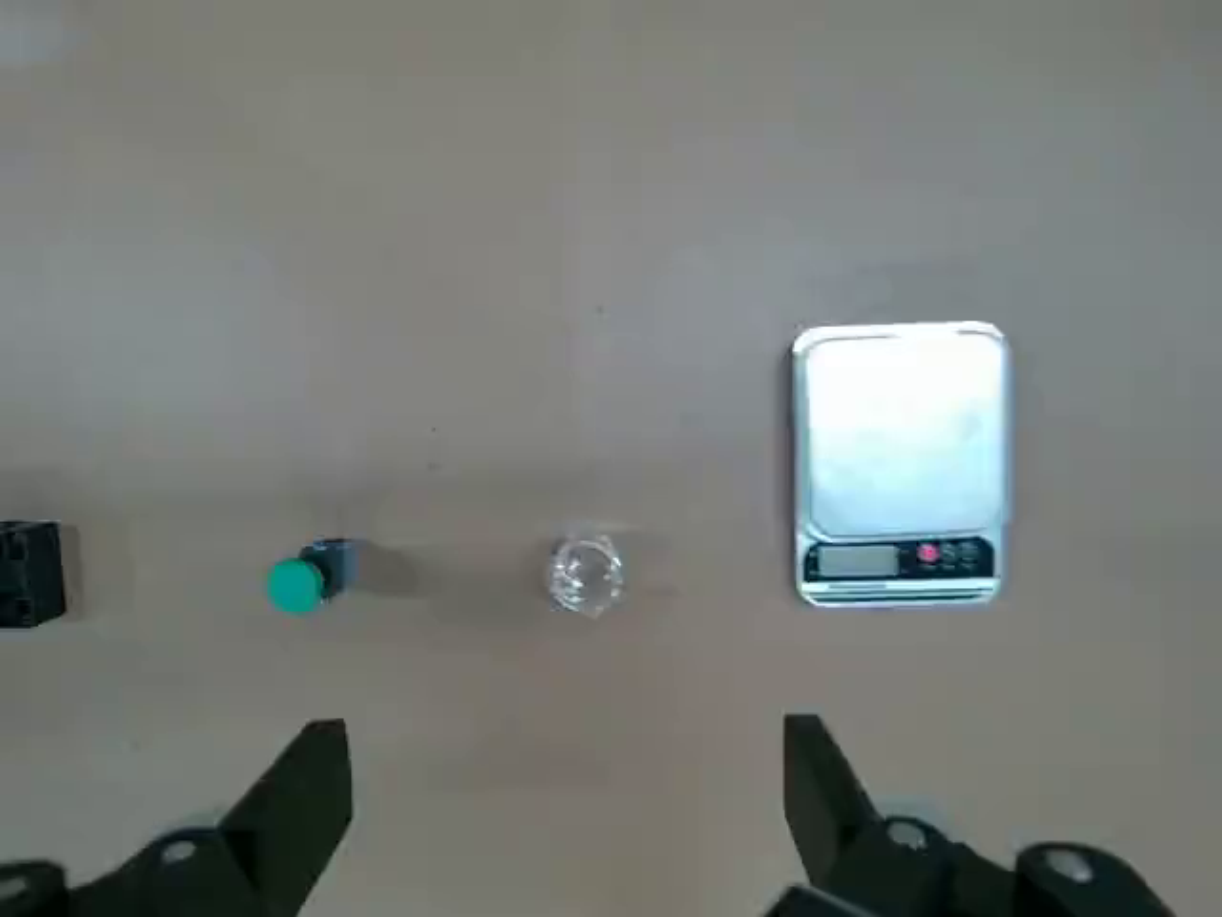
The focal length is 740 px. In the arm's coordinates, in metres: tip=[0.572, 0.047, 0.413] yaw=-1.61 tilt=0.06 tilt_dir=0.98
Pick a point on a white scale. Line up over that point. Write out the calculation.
White scale: pixel (902, 405)
Spot straight below the gripper: (631, 488)
Offset right in the picture ≈ 0.190 m
Offset up in the picture ≈ 0.061 m
Picture right, in the arm's axes = (cos(yaw), sin(yaw)) = (cos(-1.61), sin(-1.61)) = (-0.039, -0.999)
Picture up, in the arm's axes = (-sin(yaw), cos(yaw)) = (0.999, -0.039)
Move = offset right × picture right + offset up × picture up = 0.190 × (-0.039, -0.999) + 0.061 × (0.999, -0.039) = (0.054, -0.192) m
Goal = tip + move = (0.572, 0.047) + (0.054, -0.192) = (0.626, -0.145) m
Distance to move = √(0.054² + (-0.192)²) = 0.199 m
Lined up before moving (within 0.02 m)? 0.199 ≥ 0.02, so no
